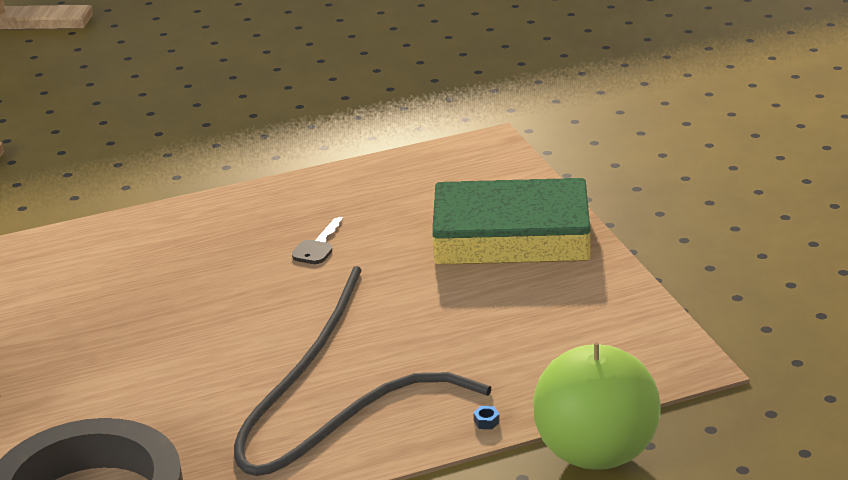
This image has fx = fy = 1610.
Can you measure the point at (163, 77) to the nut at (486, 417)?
It comes to 54.1 cm.
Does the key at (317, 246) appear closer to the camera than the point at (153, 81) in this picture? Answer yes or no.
Yes.
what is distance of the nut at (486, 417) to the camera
Depth: 91.3 cm.
